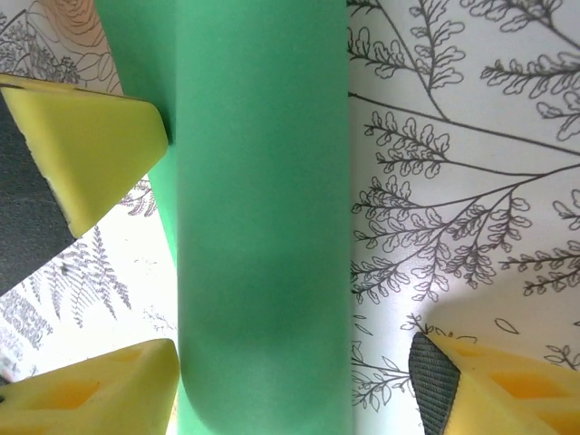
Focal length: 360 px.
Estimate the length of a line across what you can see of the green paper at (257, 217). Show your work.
Actual size ~ 4.0 cm
Opposite edges: (178, 218), (349, 216)
Apparent size = sqrt((349 - 178)**2 + (218 - 216)**2) = 171 px
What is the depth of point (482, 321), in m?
0.09
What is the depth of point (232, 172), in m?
0.07
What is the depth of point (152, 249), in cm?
14.0
